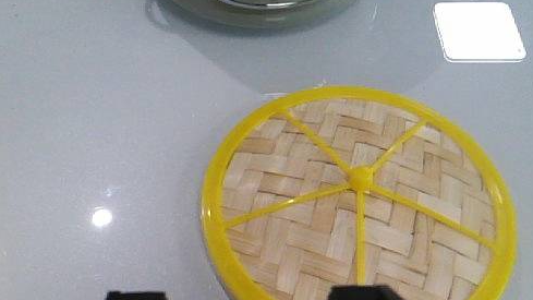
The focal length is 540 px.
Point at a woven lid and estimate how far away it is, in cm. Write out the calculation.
Location: (341, 184)
Endpoints: (205, 232), (508, 199)
Size in the image = sqrt((508 - 205)**2 + (232 - 199)**2) = 305 px
Physical size ~ 21.8 cm
Depth = focal length * physical size / size in the image = 540 * 21.8 / 305 = 38.6 cm
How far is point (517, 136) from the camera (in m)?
0.443
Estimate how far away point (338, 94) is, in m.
0.438
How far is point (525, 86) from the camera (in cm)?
47.2
